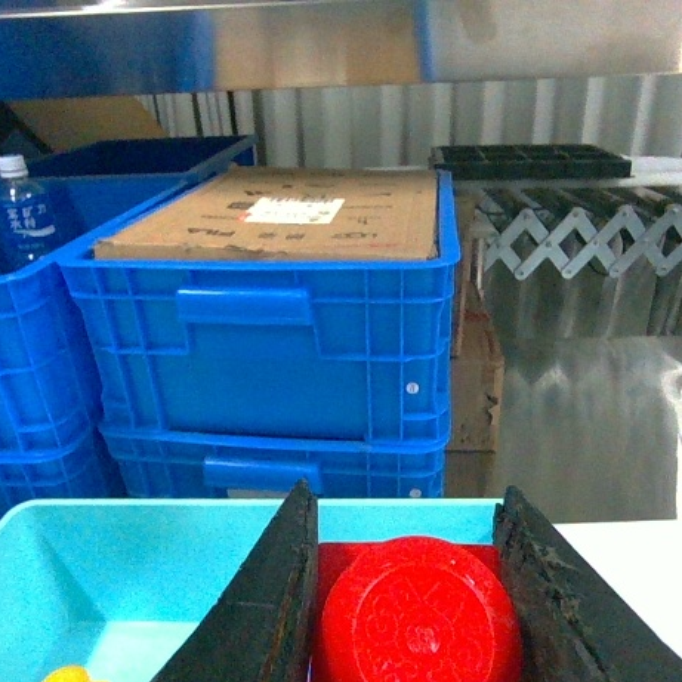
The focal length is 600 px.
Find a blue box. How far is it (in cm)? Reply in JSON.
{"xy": [46, 570], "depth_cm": 37.8}
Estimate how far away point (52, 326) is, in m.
0.483
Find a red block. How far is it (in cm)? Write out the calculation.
Pixel: (416, 630)
Edge pixels: (318, 623), (517, 623)
Apparent size = 517 - 318 = 199 px
Actual size ≈ 2.7 cm
Distance from the camera = focal length · actual size / apparent size = 600 · 2.7 / 199 = 8.1 cm
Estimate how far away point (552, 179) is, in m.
1.432
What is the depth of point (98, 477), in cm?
55.3
